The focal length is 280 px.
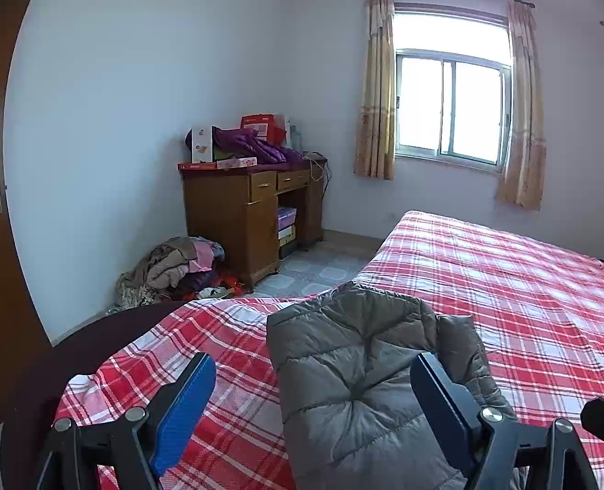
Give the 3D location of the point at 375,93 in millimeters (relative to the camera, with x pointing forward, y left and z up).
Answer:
(2038, -582, 1260)

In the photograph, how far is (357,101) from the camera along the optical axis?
2.209m

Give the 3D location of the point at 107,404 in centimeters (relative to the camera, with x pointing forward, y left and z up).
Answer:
(28.1, 28.0, -21.4)

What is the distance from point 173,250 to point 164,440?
1616 mm

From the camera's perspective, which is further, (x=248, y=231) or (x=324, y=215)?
(x=324, y=215)

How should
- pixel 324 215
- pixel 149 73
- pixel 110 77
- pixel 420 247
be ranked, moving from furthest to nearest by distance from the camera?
pixel 324 215 > pixel 149 73 > pixel 110 77 > pixel 420 247

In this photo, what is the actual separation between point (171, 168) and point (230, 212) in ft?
1.746

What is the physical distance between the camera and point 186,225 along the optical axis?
1.878 m

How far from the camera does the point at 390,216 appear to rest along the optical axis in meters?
2.369

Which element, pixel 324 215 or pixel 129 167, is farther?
pixel 324 215

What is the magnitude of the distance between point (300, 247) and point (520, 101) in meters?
2.271

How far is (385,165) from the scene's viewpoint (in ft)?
7.180

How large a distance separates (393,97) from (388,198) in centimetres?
88.4

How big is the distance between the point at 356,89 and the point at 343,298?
2.352 m

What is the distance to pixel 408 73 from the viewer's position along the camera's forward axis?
6.583 feet

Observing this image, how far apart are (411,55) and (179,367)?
8.746 feet

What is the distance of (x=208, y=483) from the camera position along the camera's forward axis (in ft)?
0.709

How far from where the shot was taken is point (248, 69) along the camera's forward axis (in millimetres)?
2068

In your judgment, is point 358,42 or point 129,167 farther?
point 358,42

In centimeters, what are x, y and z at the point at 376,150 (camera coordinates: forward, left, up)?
(217.7, -60.0, 78.7)

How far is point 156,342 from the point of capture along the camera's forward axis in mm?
440

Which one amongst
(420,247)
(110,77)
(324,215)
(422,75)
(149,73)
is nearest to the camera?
(420,247)

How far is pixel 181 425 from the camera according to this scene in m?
0.074
